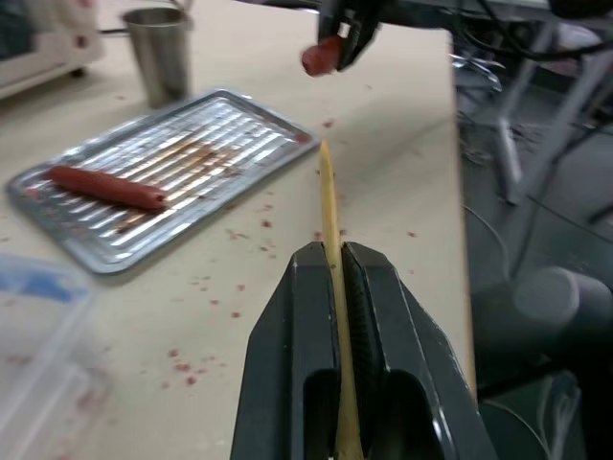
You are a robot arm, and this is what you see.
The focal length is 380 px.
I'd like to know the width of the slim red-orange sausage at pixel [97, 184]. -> 0.7 inches
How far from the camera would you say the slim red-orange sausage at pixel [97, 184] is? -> 10.8 inches
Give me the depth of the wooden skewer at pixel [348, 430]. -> 2.6 inches
